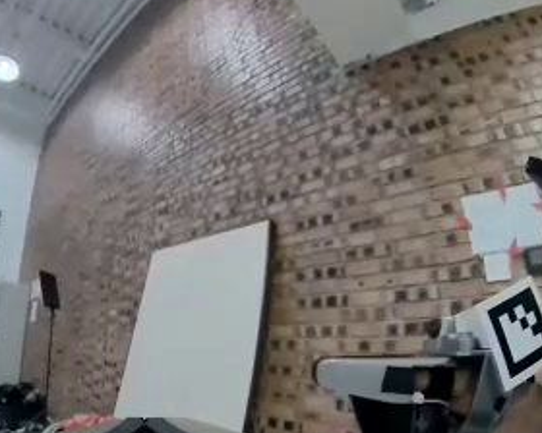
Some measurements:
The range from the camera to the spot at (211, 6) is eight feet.
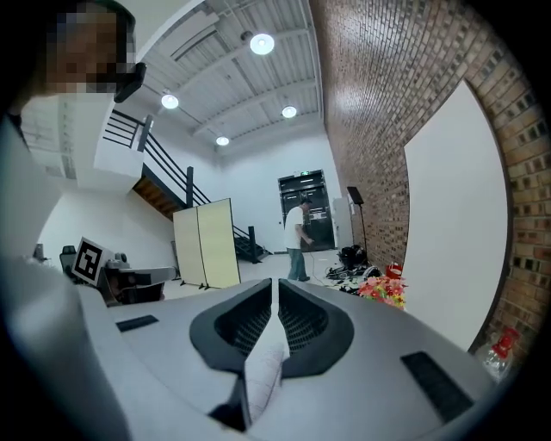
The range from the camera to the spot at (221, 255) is eight feet.
